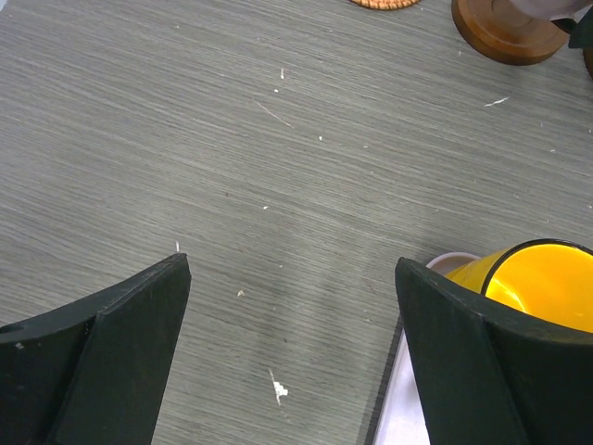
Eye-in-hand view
Q: Horizontally speaking, is the wooden coaster at (511, 37) right of the tool tip?
A: Yes.
Q: In 3D, how far are the fingertips from the yellow cup (mm)?
A: Around 161 millimeters, I'd say.
Q: Distance from the jaw tips to the wooden coaster at (511, 37) along the approach axis (mm)?
A: Still 246 millimeters.
